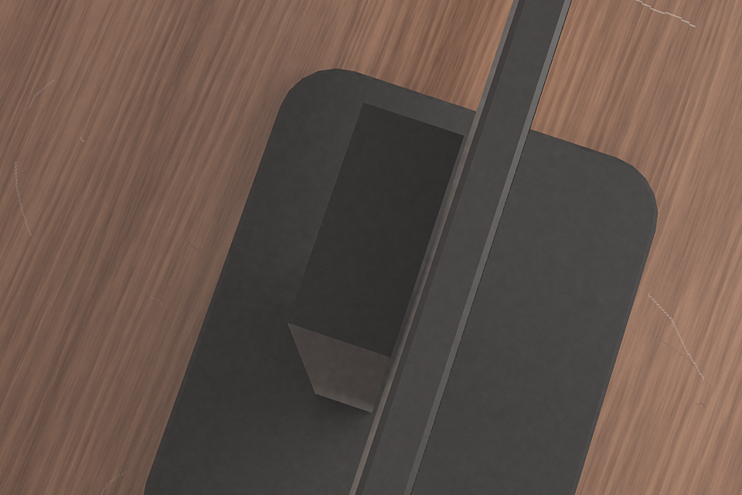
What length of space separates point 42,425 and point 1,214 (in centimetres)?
9.2

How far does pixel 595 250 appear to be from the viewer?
23.81 inches

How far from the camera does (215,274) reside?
61.1cm

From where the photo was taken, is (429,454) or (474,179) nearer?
(474,179)

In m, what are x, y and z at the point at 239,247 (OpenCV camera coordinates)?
(-0.056, 0.000, 0.603)

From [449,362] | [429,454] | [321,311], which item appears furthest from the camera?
[429,454]

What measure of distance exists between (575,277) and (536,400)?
5.5cm

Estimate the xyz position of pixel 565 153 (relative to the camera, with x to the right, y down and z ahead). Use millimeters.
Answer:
(84, -40, 611)

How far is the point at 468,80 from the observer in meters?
0.626

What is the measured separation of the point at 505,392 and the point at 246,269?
0.121 metres

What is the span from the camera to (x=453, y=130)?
24.10 inches

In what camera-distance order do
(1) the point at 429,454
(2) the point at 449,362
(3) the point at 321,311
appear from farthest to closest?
1. (1) the point at 429,454
2. (3) the point at 321,311
3. (2) the point at 449,362

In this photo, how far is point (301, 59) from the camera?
62.7 cm

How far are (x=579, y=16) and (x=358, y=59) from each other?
0.100 metres

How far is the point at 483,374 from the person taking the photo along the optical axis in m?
0.595

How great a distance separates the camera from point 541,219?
23.88 inches

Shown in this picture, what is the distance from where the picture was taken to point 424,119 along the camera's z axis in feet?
2.010

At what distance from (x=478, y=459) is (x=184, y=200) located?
168 mm

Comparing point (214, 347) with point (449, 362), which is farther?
point (214, 347)

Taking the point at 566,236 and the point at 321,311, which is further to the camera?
the point at 566,236

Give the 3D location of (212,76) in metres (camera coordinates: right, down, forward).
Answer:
(-0.070, -0.075, 0.625)

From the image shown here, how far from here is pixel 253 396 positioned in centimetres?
59.3

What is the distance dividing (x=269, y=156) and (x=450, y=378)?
12.2 centimetres
